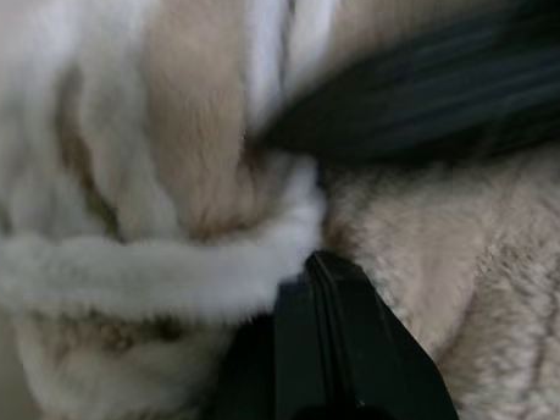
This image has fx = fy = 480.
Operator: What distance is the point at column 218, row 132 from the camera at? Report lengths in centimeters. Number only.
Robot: 8.7
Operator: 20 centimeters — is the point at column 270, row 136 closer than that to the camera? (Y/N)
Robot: Y
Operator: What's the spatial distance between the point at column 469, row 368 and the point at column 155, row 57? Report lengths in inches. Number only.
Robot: 3.1
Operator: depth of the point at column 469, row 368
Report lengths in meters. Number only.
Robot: 0.081
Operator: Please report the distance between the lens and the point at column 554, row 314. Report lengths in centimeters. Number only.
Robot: 8.5
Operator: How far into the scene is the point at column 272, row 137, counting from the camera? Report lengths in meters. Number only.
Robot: 0.089
